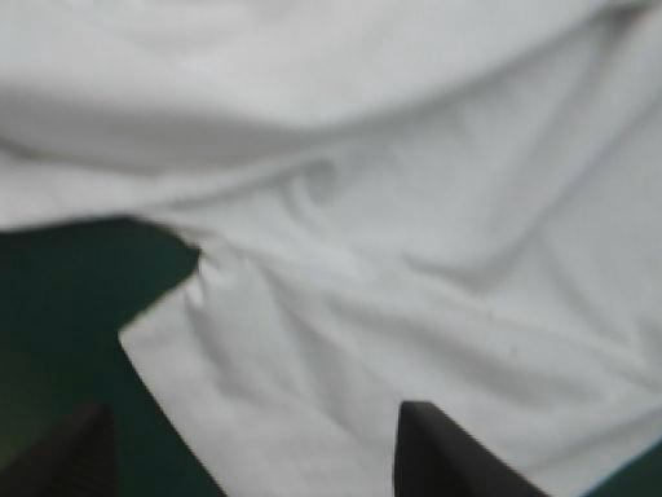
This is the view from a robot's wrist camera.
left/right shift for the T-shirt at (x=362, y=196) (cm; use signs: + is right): 5
